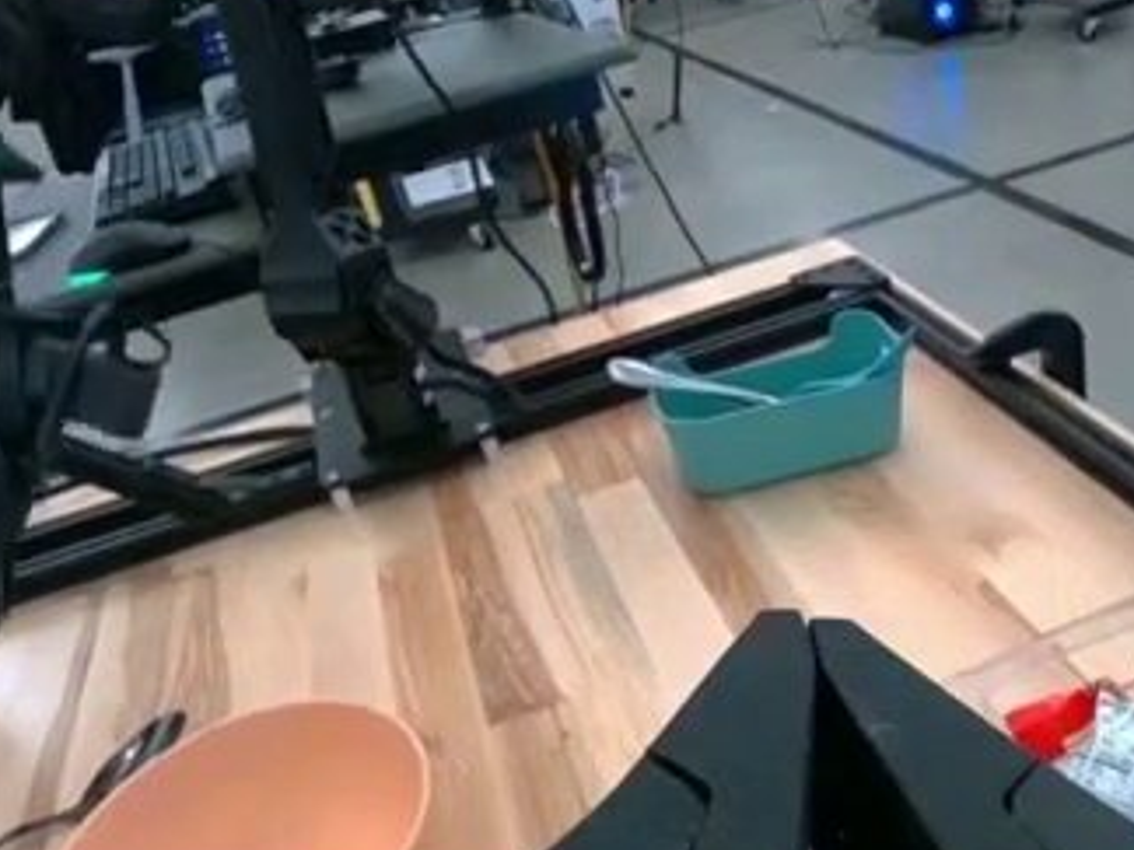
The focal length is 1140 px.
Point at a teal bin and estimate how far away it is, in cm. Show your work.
Location: (747, 445)
Edge pixels: (667, 432), (902, 374)
Size in the image = sqrt((902 - 667)^2 + (432 - 374)^2) = 242 px
Real size: about 14.3 cm
Depth = focal length * real size / size in the image = 1140 * 14.3 / 242 = 67.4 cm
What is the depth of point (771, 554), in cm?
64.4
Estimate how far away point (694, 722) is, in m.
0.079
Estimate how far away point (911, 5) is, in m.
4.977
